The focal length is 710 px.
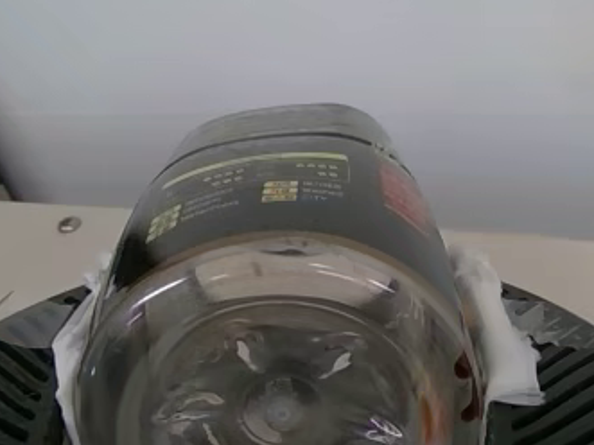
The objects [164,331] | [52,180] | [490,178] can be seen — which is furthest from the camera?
[52,180]

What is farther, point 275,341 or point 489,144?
point 489,144

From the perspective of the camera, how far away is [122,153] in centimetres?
46.2

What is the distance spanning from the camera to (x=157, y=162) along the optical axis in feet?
1.490

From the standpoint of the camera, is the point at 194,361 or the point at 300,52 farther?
the point at 300,52

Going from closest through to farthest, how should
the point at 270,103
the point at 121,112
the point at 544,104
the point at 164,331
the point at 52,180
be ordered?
the point at 164,331
the point at 544,104
the point at 270,103
the point at 121,112
the point at 52,180

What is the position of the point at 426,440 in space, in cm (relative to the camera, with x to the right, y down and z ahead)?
(1.7, 2.9, 9.2)

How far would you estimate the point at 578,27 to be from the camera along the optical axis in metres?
0.296

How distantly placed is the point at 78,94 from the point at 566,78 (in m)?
0.287

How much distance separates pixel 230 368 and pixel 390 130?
28.6 cm

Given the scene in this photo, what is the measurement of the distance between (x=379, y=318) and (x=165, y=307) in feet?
0.089

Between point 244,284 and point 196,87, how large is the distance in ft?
1.083

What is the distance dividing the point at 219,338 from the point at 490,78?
0.875 ft

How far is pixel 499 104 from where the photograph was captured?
1.085 ft

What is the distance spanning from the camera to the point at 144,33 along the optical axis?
39.9 centimetres

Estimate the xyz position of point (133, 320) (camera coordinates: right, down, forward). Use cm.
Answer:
(-2.1, 1.3, 9.0)

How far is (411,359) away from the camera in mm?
91

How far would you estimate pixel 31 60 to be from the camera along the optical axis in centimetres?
44.9

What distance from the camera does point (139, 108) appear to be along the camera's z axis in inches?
17.08

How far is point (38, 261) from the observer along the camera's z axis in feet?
1.255

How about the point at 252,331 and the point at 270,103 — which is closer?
the point at 252,331

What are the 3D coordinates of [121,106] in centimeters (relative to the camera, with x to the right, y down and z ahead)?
(-10.5, -6.8, 43.9)
